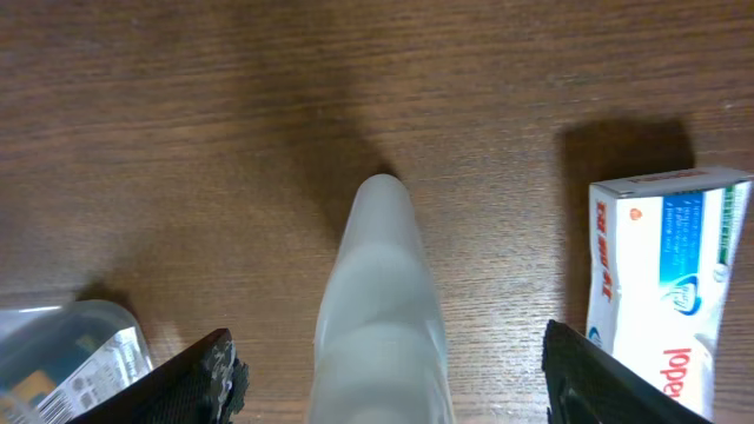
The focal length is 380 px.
Tell the distance of the fingers tips to the box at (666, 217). Report lengths in centimeters. Answer in JSON. -> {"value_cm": 12.2}
